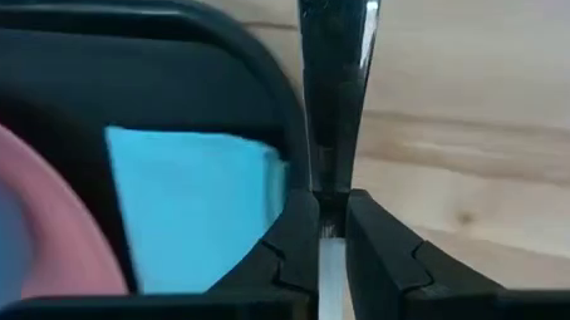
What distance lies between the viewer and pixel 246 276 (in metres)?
0.06

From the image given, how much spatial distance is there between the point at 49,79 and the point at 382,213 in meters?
0.25

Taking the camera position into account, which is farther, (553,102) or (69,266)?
(69,266)

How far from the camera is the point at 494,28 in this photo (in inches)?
6.67

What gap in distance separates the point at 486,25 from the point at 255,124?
121 mm

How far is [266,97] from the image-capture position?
0.21 metres

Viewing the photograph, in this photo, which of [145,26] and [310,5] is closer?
[310,5]

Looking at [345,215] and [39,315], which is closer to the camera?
[39,315]

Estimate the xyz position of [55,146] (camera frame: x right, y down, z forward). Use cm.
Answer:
(-15.6, -1.0, 28.4)

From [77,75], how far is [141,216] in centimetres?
9.6

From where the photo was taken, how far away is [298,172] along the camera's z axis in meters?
0.21

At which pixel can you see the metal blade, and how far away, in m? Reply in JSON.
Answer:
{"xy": [334, 44], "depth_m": 0.100}

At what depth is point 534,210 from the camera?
0.20 m

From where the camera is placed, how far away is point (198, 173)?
239mm

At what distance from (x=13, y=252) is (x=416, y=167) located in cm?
25.8

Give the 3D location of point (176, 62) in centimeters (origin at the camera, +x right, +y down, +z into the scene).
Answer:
(-5.9, -5.3, 22.3)

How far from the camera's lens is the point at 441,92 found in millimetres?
187

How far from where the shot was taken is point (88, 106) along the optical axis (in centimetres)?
26.0
